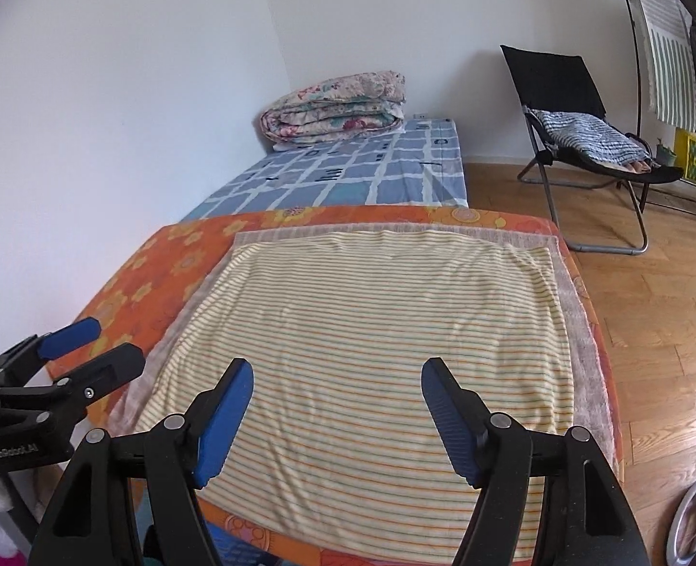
Of the spot at pixel column 550, row 418 and the spot at pixel column 300, row 386, which one is farther from the camera?
Answer: spot at pixel column 300, row 386
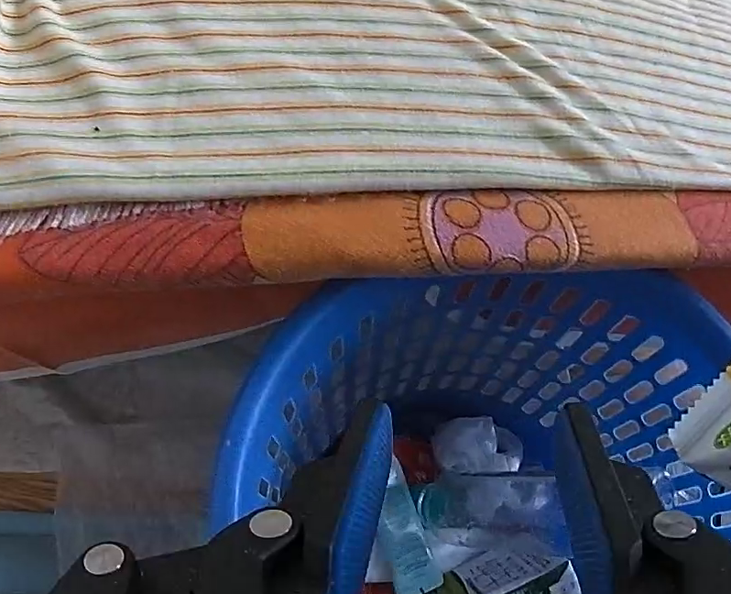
Of the spot at pixel column 615, row 361 and the spot at pixel column 365, row 486, which one is farther from the camera?
Answer: spot at pixel column 615, row 361
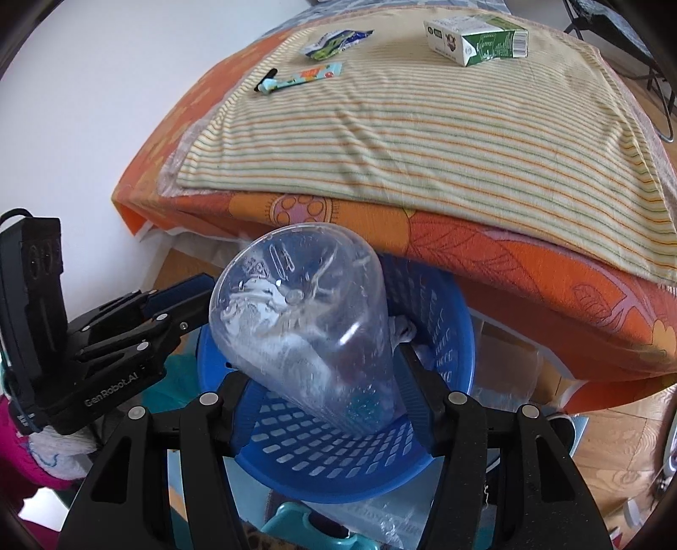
Of the spot at pixel column 177, row 420 and the spot at pixel column 207, row 252, which one is farther from the camera?
Answer: spot at pixel column 207, row 252
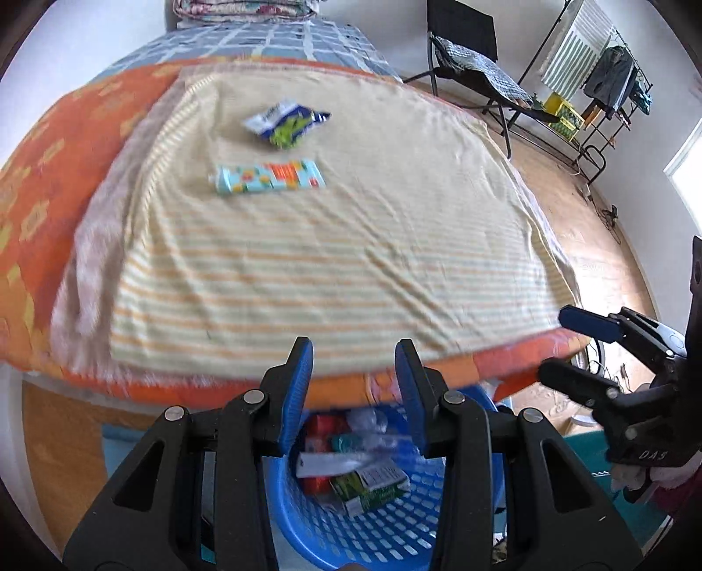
Of the spot at pixel column 497, row 126 and the spot at pixel column 465, row 179, which one is farther from the camera?
Answer: spot at pixel column 497, row 126
